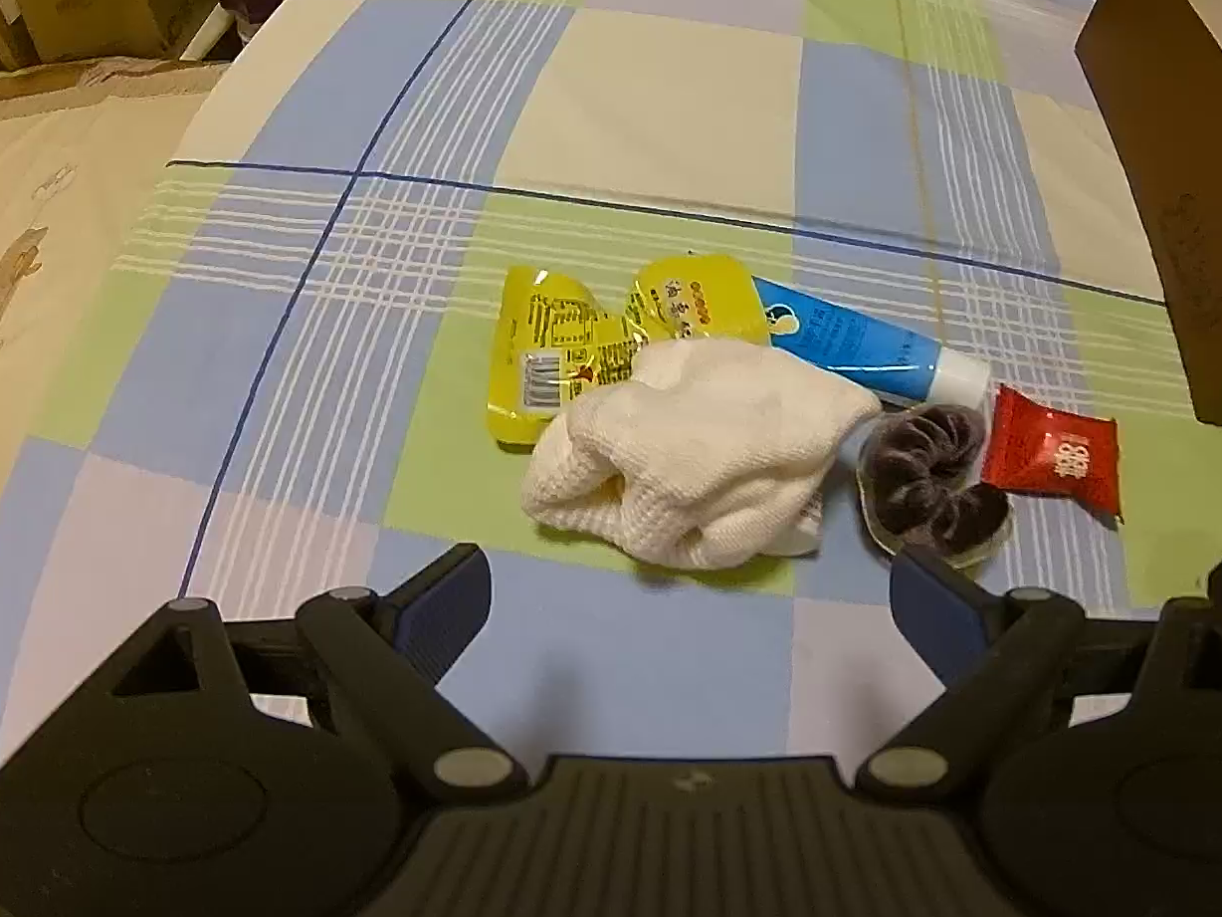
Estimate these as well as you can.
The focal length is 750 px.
Tell me how far into the scene the white cloth at (698, 465) sits, measured from the camera. Reply in plain English.
I'd say 20.7 centimeters.

What width must the gripper clear to close on the white cloth at (698, 465)? Reply in plain English.
Something like 8.0 centimeters.

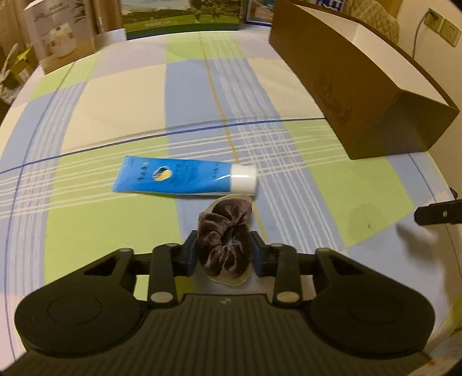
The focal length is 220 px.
Tell me how far into the scene the blue tube at (153, 175) sits, measured from the camera. Reply in plain English.
I'd say 20.2 centimeters.

What width must the gripper clear to close on the brown velvet scrunchie at (230, 214)? Reply in plain English.
Something like 3.2 centimeters.

